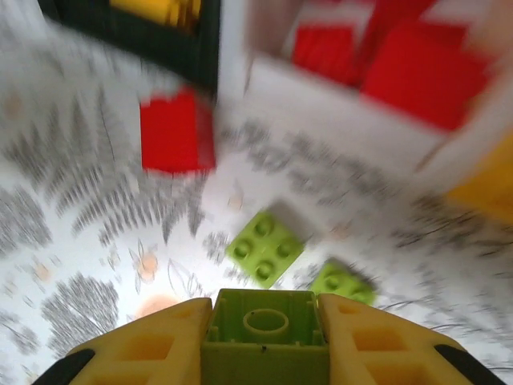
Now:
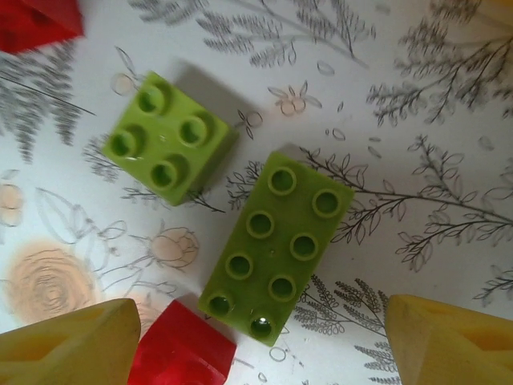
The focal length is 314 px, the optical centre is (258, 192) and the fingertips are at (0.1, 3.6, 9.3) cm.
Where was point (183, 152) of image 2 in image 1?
[274, 259]
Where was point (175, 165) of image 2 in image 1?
[268, 267]
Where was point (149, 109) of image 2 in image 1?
[258, 232]
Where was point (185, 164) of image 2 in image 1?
[274, 267]
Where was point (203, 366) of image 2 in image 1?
out of view
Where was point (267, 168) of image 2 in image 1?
[322, 271]
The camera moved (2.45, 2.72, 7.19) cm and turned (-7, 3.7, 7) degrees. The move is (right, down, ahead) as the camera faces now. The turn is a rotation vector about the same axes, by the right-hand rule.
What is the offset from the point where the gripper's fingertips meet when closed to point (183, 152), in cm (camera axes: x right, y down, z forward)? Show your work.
In image 1: (274, 259)
Lens distortion: small
Corrected for the turn = (274, 259) rotated by (7, -3.7, -7) degrees = (259, 219)
Disparity in x = 259 - 183 = 76 px
Pixels from centre = 259 - 258 = 1 px
Depth = (focal length × move right - pixels from centre × move ahead) / disparity = (314 × 2.45 - 1 × 7.19) / 76 = (769.3 - 7.19) / 76 = 762.11 / 76 = 10.0 cm
Right of the camera = (x - centre x) × depth / focal length = (183 - 258) × 10.0 / 314 = -2.4 cm
Down from the camera = (y - centre y) × depth / focal length = (152 - 192) × 10.0 / 314 = -1.3 cm
Offset = (right, down, depth) - fingertips = (-2.4, -1.3, 10.0) - (0.1, 3.6, 9.3) = (-2.5, -4.9, 0.7) cm
Between the fingers? no
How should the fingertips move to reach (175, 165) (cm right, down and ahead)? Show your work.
In image 1: (268, 267)
Lens distortion: small
Corrected for the turn = (268, 267) rotated by (7, -3.7, -7) degrees = (254, 227)
Disparity in x = 254 - 175 = 79 px
Pixels from centre = 254 - 258 = -4 px
Depth = (focal length × move right - pixels from centre × move ahead) / disparity = (314 × 2.45 - (-4) × 7.19) / 79 = (769.3 - (-28.76)) / 79 = 798.06 / 79 = 10.1 cm
Right of the camera = (x - centre x) × depth / focal length = (175 - 258) × 10.1 / 314 = -2.7 cm
Down from the camera = (y - centre y) × depth / focal length = (165 - 192) × 10.1 / 314 = -0.9 cm
Offset = (right, down, depth) - fingertips = (-2.7, -0.9, 10.1) - (0.1, 3.6, 9.3) = (-2.8, -4.5, 0.8) cm
Between the fingers? no
